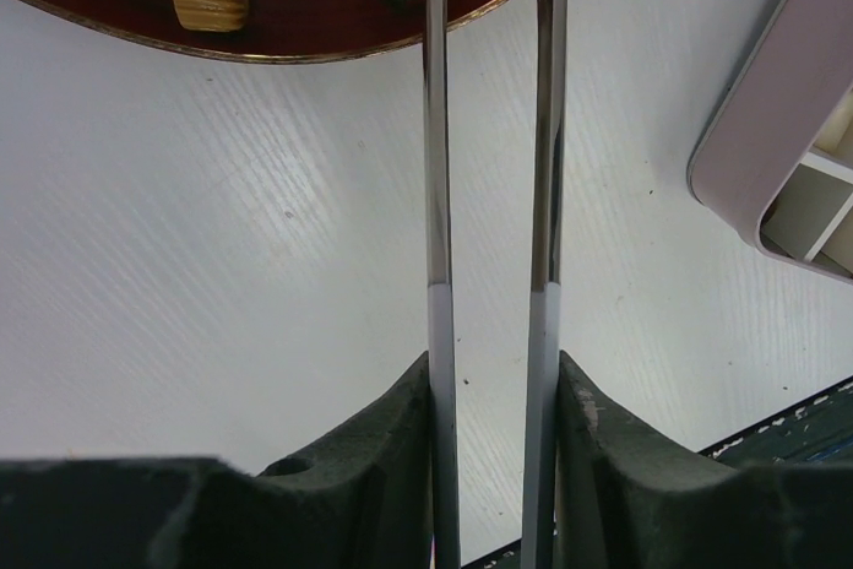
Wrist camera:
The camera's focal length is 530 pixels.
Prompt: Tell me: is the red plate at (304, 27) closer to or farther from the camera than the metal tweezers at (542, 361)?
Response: farther

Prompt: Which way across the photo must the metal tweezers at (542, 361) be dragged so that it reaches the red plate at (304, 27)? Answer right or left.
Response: left

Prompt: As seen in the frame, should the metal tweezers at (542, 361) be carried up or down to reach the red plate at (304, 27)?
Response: up

